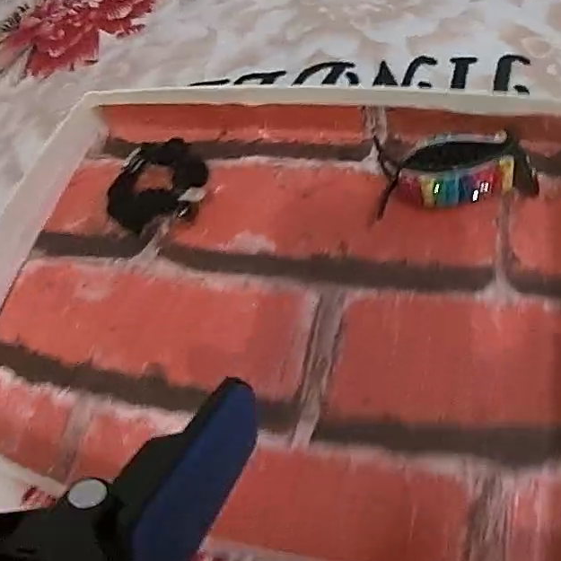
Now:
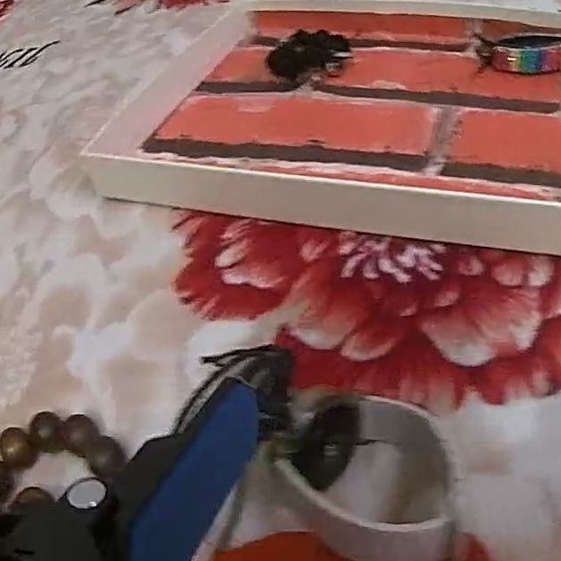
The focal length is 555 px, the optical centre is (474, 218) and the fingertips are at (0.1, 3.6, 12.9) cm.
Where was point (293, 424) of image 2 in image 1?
out of view
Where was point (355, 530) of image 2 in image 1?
out of view
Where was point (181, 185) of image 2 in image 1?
[15, 443]
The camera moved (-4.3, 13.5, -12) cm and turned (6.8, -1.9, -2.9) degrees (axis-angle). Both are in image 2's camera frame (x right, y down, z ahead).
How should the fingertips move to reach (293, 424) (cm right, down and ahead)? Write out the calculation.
In image 1: out of view, so can't triangulate
Depth by eye ≈ 16.7 cm
Right of the camera ≈ -6.0 cm
Down from the camera ≈ 6.8 cm
Offset = (right, down, depth) - fingertips = (-6.0, 6.8, 16.7) - (0.1, 3.6, 12.9) = (-6.1, 3.2, 3.8) cm
Between the fingers? no
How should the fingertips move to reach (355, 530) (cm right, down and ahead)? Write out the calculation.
In image 1: out of view, so can't triangulate
Depth by eye ≈ 13.8 cm
Right of the camera ≈ -3.4 cm
Down from the camera ≈ 8.9 cm
Offset = (right, down, depth) - fingertips = (-3.4, 8.9, 13.8) - (0.1, 3.6, 12.9) = (-3.5, 5.3, 0.9) cm
Between the fingers? no
